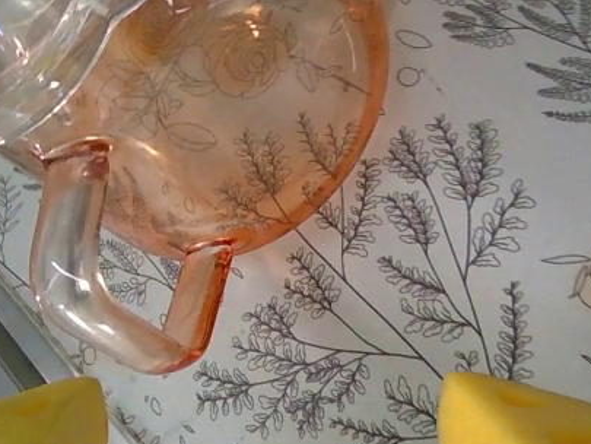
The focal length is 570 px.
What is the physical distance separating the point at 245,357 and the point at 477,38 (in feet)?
0.343

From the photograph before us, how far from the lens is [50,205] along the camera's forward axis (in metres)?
0.095

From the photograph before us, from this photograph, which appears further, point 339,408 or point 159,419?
point 159,419

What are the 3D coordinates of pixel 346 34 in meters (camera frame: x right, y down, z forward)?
(0.015, -0.055, 0.165)

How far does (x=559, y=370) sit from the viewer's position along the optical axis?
12.5 cm

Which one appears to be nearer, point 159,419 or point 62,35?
point 62,35

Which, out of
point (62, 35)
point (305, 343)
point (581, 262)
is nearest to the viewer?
point (62, 35)

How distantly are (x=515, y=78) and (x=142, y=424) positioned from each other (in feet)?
0.453

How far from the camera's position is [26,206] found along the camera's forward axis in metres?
0.207

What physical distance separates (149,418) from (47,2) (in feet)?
0.398

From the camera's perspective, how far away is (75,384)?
0.281 feet

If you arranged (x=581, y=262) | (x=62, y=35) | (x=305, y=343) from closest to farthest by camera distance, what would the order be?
1. (x=62, y=35)
2. (x=581, y=262)
3. (x=305, y=343)

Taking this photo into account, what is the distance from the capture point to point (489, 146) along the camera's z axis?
142 millimetres

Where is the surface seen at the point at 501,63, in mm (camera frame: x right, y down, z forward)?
(52, -40, 145)

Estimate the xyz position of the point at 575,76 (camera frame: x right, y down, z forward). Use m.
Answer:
(0.067, -0.035, 0.137)

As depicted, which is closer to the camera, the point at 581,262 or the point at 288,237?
the point at 581,262

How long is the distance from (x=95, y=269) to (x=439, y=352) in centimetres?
8.1

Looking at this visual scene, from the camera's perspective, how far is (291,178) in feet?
0.535

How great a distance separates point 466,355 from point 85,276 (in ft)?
0.283

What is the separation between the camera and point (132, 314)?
101 mm

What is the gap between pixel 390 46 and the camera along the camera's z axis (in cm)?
15.9

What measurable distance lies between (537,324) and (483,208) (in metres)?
0.029

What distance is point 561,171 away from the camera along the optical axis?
133mm
